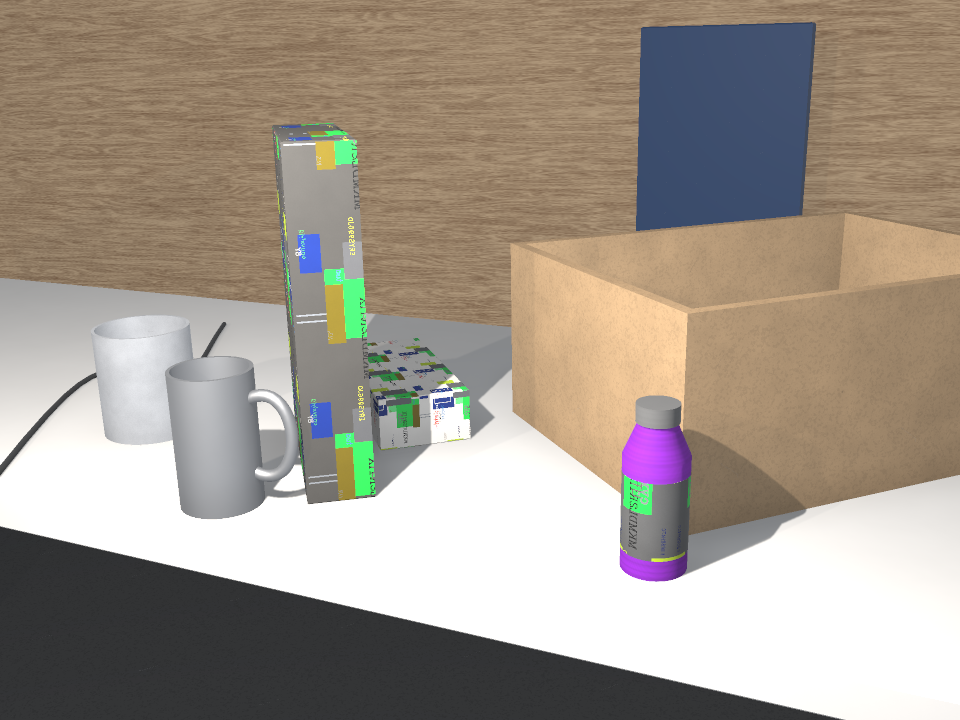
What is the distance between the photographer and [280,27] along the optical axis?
387.2cm

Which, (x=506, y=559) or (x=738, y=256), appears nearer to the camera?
(x=506, y=559)

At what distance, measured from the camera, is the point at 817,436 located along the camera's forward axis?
774 millimetres

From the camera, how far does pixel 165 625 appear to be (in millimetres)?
2025

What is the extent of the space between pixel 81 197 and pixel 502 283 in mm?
1848

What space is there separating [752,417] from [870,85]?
10.060ft

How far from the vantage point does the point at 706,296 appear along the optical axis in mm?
1054

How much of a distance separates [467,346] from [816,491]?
21.33 inches

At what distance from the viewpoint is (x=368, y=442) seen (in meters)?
0.811

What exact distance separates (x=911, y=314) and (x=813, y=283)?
33.0 centimetres

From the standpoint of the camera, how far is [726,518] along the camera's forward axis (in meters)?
0.761

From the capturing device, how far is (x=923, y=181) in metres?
3.476

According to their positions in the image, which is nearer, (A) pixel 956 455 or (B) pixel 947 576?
(B) pixel 947 576

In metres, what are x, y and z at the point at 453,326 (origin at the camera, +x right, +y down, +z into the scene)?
(-0.035, -0.044, 1.330)

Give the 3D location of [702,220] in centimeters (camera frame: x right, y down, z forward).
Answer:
(66.7, -41.8, 304.4)

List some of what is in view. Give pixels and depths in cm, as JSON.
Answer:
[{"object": "mug", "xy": [222, 436], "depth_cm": 77.5}]

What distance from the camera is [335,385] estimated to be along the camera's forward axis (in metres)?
0.792

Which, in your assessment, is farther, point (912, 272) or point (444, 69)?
point (444, 69)
